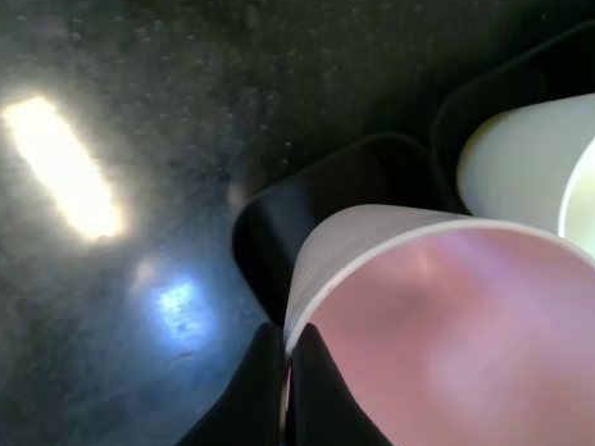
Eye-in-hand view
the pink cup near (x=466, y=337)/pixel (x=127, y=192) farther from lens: Pixel (x=127, y=192)
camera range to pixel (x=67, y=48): 17 cm
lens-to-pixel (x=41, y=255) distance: 19 cm
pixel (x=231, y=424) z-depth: 6 cm
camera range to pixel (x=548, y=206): 14 cm
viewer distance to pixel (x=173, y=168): 19 cm
